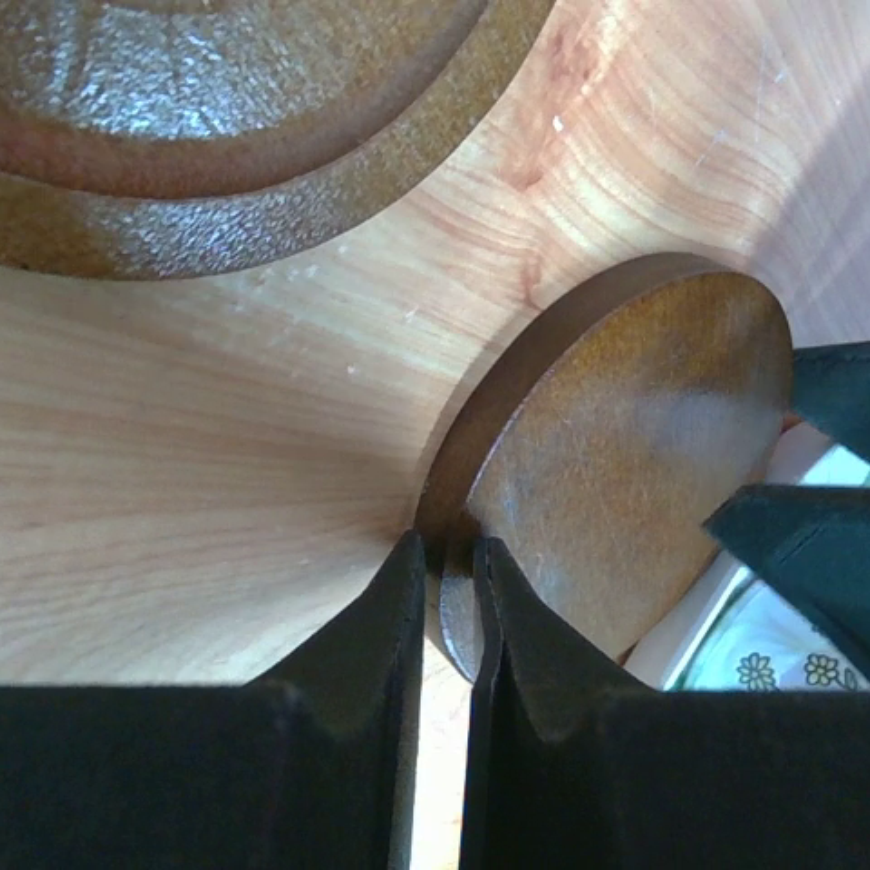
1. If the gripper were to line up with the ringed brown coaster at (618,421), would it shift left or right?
right
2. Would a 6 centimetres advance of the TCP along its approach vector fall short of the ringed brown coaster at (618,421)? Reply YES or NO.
NO
